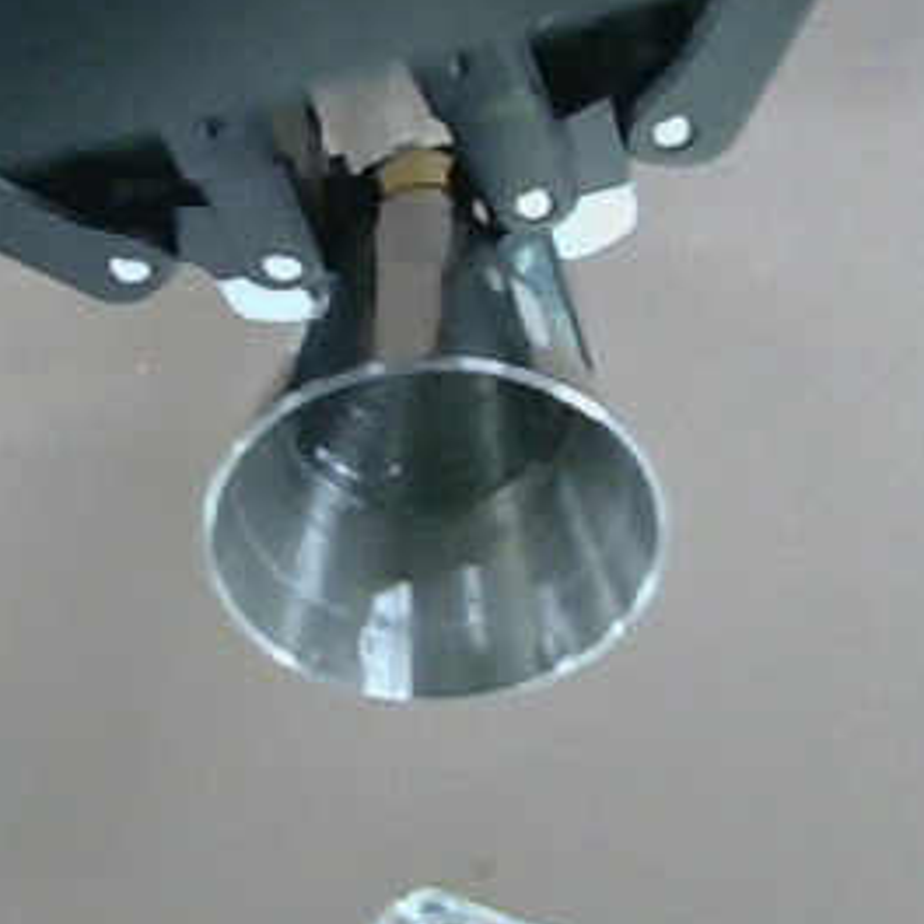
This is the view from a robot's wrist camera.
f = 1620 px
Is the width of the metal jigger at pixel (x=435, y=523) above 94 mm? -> No
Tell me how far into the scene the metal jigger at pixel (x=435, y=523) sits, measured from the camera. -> 19.1 cm, roughly.
